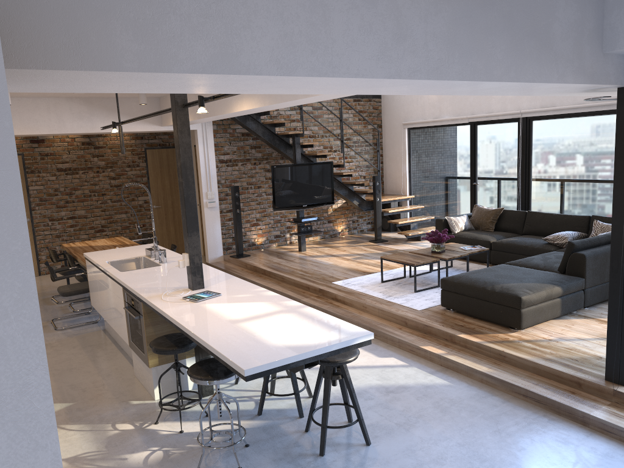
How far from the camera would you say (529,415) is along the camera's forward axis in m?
3.87

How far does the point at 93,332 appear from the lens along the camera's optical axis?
6252mm

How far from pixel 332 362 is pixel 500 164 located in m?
6.43

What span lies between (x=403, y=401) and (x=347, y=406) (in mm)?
596

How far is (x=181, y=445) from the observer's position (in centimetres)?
373

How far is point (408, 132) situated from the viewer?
1044 cm

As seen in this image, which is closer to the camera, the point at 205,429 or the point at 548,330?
the point at 205,429

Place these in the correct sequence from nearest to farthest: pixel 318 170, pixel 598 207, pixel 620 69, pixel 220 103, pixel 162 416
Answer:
pixel 620 69 → pixel 162 416 → pixel 220 103 → pixel 598 207 → pixel 318 170

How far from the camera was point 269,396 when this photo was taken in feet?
14.4

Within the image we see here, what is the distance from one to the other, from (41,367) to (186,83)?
4.77ft

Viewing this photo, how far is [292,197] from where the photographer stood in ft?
29.4

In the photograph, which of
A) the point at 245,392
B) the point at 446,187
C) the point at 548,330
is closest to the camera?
the point at 245,392

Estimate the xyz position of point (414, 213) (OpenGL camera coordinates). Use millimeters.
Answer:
(2012, 566, -10649)

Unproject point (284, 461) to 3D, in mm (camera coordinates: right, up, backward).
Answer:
(-178, -1406, -3465)

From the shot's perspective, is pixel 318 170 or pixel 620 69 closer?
pixel 620 69

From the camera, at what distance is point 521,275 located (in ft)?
18.0

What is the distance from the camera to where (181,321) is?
11.5 ft

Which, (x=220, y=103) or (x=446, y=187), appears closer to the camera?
(x=220, y=103)

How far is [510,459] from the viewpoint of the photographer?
3.35 m

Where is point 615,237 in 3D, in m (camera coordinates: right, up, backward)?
(2.08, 0.03, -3.70)

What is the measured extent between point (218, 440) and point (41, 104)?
19.8 ft

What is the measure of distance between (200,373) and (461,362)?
2.35m

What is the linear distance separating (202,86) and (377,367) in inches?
129
